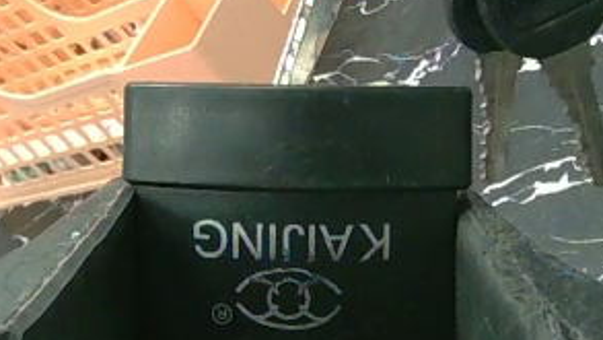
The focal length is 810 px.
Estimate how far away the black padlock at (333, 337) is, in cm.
12.9
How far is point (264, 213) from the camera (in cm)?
12.3
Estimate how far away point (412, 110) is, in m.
0.123
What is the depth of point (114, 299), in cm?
11.8
